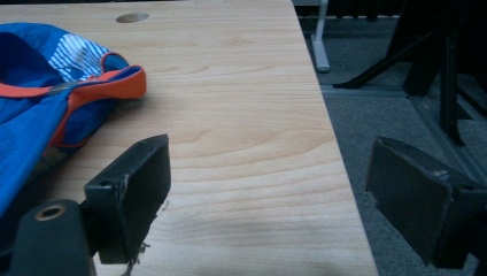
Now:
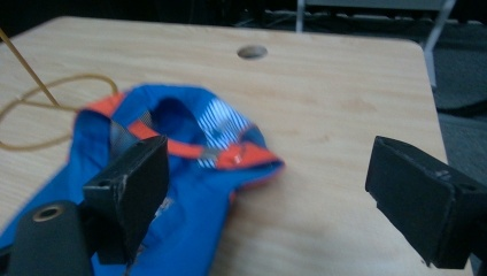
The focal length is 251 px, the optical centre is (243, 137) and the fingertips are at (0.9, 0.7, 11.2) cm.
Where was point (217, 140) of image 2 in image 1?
[76, 77]
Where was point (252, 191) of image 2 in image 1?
[120, 116]
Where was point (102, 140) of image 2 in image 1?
out of view
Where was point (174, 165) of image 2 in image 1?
[19, 106]
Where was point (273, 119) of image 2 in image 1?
[152, 62]
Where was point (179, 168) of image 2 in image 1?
[26, 108]
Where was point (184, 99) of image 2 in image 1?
[25, 35]
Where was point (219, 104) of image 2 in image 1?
[74, 38]
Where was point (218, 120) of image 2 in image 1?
[74, 54]
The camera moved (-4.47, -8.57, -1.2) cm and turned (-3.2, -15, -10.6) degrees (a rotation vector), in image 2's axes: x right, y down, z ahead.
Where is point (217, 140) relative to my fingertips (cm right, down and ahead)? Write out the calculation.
Same point in image 1: (76, 77)
Lens distortion: small
With the camera's turn undone = (76, 77) rotated by (3.2, 15, 10.6) degrees = (169, 49)
Parallax in y = 49 - 140 = -91 px
Pixels from centre = 49 - 137 = -88 px
Depth = (focal length · move down - pixels from centre · move ahead) / parallax = (251 · (-8.57) - (-88) · (-1.2)) / (-91) = (-2151.07 - 105.6) / (-91) = -2256.67 / (-91) = 24.8 cm
Right of the camera = (x - centre x) · depth / focal length = (217 - 243) · 24.8 / 251 = -2.6 cm
Down from the camera = (y - centre y) · depth / focal length = (140 - 137) · 24.8 / 251 = 0.3 cm
Offset = (right, down, depth) - fingertips = (-2.6, 0.3, 24.8) - (0.9, 0.7, 11.2) = (-3.5, -0.4, 13.6) cm
Would closing now pinch that exact spot? no
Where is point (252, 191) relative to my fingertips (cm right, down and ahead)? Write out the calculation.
Same point in image 1: (120, 116)
Lens distortion: small
With the camera's turn undone = (120, 116) rotated by (3.2, 15, 10.6) degrees = (199, 89)
Parallax in y = 89 - 191 = -102 px
Pixels from centre = 89 - 137 = -48 px
Depth = (focal length · move down - pixels from centre · move ahead) / parallax = (251 · (-8.57) - (-48) · (-1.2)) / (-102) = (-2151.07 - 57.6) / (-102) = -2208.67 / (-102) = 21.7 cm
Right of the camera = (x - centre x) · depth / focal length = (252 - 243) · 21.7 / 251 = 0.8 cm
Down from the camera = (y - centre y) · depth / focal length = (191 - 137) · 21.7 / 251 = 4.7 cm
Offset = (right, down, depth) - fingertips = (0.8, 4.7, 21.7) - (0.9, 0.7, 11.2) = (-0.1, 4.0, 10.5) cm
Would closing now pinch that exact spot? no
